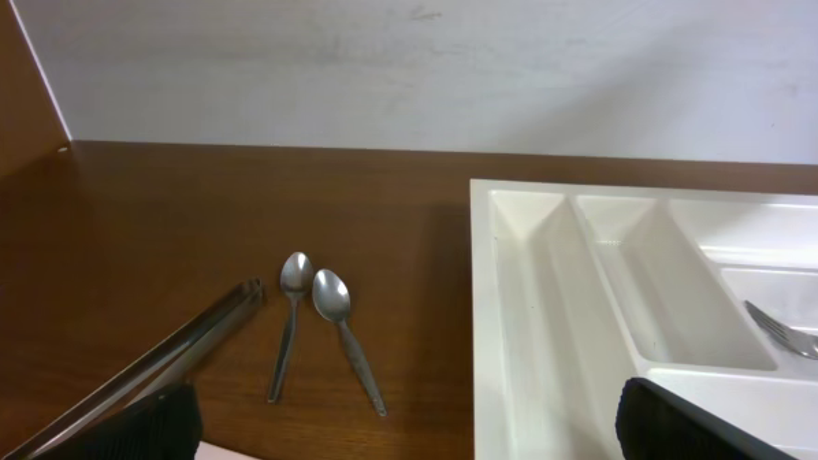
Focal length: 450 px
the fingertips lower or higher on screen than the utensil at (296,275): lower
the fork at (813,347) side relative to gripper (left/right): right
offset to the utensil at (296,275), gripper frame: left: 9.8 centimetres, down: 11.5 centimetres, forward: 25.7 centimetres
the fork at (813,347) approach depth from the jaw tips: 18.7 centimetres
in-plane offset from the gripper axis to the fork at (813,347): right: 29.4 centimetres, down: 13.5 centimetres
